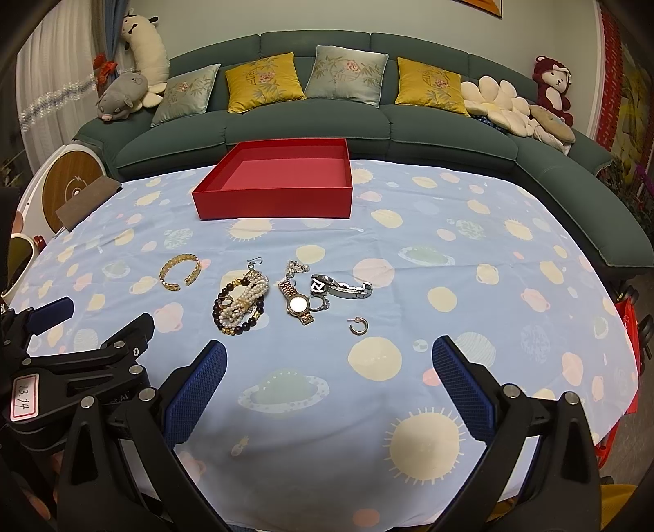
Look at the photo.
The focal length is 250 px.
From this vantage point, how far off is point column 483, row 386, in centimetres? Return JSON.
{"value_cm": 6.7}
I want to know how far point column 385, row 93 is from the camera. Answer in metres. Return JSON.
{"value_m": 1.160}
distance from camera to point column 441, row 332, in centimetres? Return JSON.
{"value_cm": 22.5}
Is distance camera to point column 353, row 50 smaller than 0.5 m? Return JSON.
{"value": false}
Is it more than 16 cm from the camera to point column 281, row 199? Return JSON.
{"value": true}
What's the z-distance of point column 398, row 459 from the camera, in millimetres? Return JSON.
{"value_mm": 144}
